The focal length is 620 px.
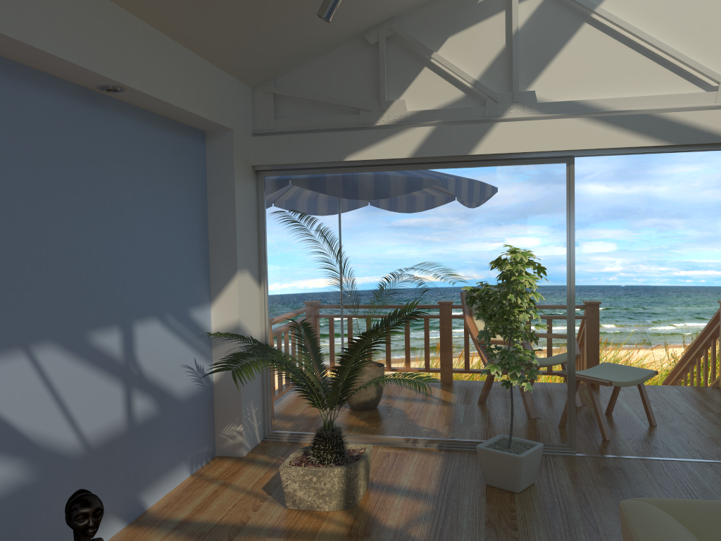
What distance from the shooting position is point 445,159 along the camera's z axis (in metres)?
4.19

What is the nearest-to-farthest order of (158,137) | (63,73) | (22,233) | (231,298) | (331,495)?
(22,233)
(63,73)
(331,495)
(158,137)
(231,298)

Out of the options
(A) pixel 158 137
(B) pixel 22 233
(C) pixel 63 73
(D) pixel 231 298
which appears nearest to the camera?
(B) pixel 22 233

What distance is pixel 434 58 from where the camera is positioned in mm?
4172

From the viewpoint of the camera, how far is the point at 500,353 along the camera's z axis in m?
3.59

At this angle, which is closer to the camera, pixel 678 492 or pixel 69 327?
pixel 69 327

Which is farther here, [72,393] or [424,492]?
[424,492]

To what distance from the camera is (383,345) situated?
4.43 meters

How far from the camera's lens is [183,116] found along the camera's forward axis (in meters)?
3.67

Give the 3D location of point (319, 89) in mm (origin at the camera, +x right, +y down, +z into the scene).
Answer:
(-291, -1280, 4407)

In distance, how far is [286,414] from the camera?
4.61m

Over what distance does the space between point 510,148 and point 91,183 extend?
99.8 inches

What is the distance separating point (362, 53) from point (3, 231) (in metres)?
2.72

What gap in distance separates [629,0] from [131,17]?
3.01 meters

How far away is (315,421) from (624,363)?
7.40m

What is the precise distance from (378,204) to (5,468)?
2754 millimetres

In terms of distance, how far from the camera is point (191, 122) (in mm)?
3868

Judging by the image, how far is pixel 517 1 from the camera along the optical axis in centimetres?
404

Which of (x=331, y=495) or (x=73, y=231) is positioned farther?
(x=331, y=495)

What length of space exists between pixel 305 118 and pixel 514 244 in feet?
5.54

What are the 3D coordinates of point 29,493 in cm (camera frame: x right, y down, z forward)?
(-136, 91, 256)

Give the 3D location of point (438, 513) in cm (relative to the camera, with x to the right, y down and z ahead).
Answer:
(41, 129, 331)

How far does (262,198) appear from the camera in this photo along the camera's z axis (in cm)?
455
